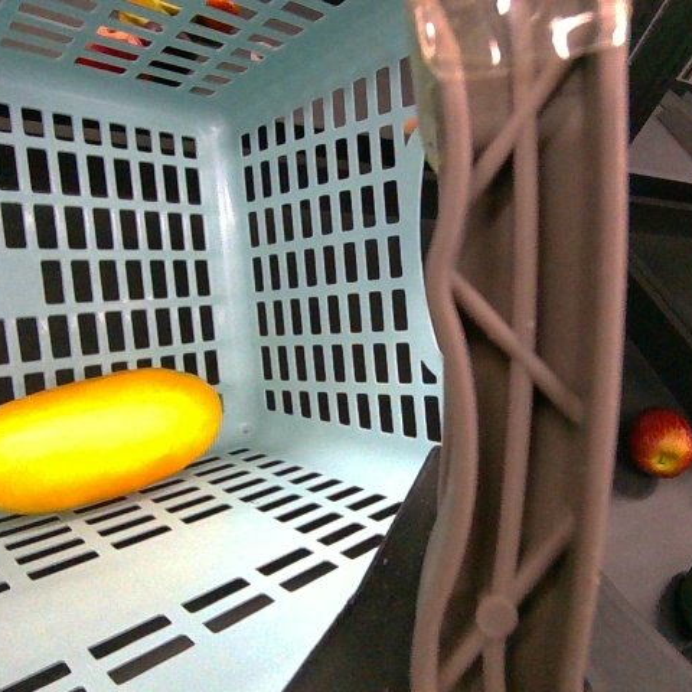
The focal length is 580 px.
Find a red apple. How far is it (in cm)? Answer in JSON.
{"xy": [662, 440], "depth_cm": 69.6}
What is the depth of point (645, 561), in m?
0.62
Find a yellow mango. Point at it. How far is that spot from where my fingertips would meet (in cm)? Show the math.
Where the fingertips would meet: pixel (465, 458), depth ≈ 10.2 cm
Yellow mango: pixel (80, 443), depth ≈ 24.8 cm
Ahead = object depth - fingertip depth = 24.8 - 10.2 = 14.6 cm
Right of the fingertips ≈ -15.2 cm
Down from the fingertips ≈ 2.1 cm
Total distance = √(ahead² + right² + down²) = √(14.6² + (-15.2)² + 2.1²) = 21.2 cm
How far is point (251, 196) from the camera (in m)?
0.34
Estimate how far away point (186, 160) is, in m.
0.32
